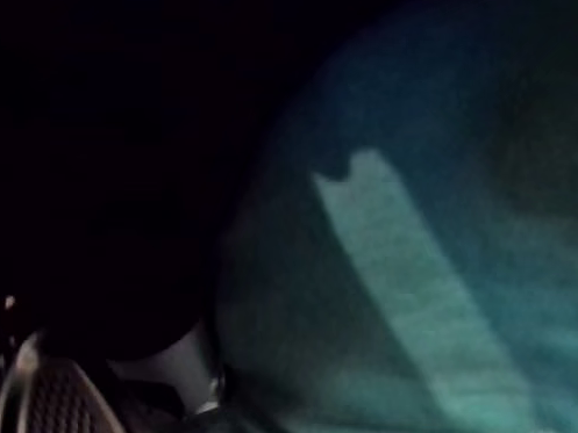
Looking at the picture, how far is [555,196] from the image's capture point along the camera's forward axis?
31 millimetres

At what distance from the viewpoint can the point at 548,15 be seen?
3.0 cm

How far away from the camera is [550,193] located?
3.1 cm

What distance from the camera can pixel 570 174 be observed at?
0.030m

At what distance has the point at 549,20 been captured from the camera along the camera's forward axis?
0.030 meters

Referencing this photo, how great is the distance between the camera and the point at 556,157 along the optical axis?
3.0 cm

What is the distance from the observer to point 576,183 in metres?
0.030

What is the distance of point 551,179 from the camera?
0.100ft
